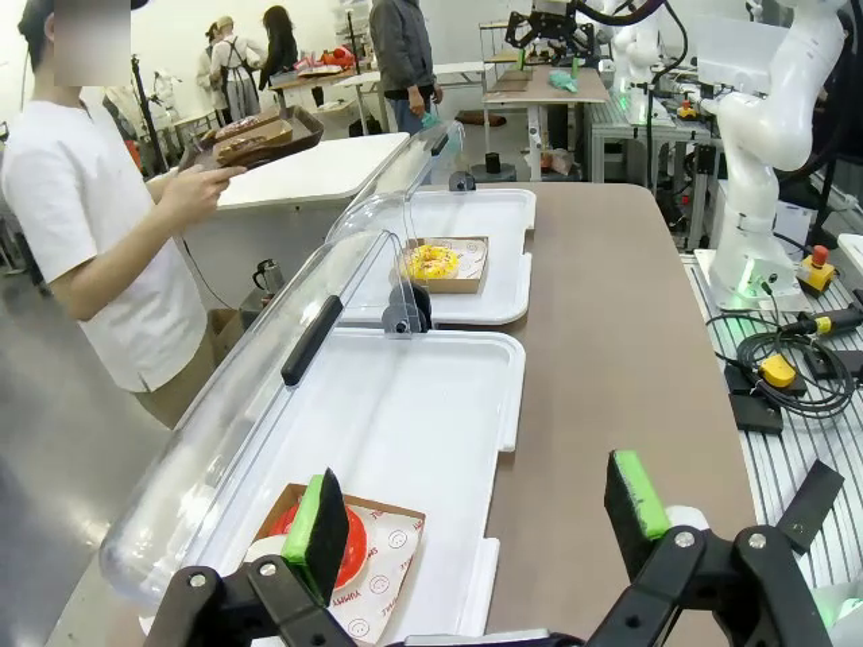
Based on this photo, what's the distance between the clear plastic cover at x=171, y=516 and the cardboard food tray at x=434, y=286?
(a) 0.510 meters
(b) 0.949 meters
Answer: a
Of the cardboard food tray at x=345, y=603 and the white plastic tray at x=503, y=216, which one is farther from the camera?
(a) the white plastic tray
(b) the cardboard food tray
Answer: a
